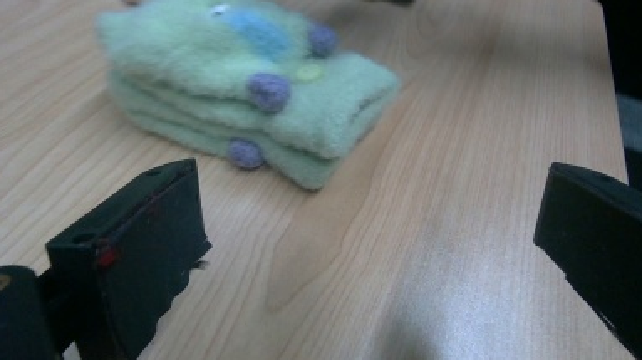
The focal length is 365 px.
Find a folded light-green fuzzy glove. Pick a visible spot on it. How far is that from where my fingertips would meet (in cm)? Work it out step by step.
Where the fingertips would meet: pixel (366, 188), depth ≈ 11.4 cm
Folded light-green fuzzy glove: pixel (248, 89), depth ≈ 13.6 cm
Forward = object depth - fingertip depth = 13.6 - 11.4 = 2.2 cm
Right of the fingertips ≈ -4.2 cm
Down from the fingertips ≈ -3.5 cm
Straight-line distance = √(forward² + right² + down²) = √(2.2² + (-4.2)² + (-3.5)²) = 5.9 cm
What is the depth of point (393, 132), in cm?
18.6
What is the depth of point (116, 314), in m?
0.06
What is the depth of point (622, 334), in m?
0.07
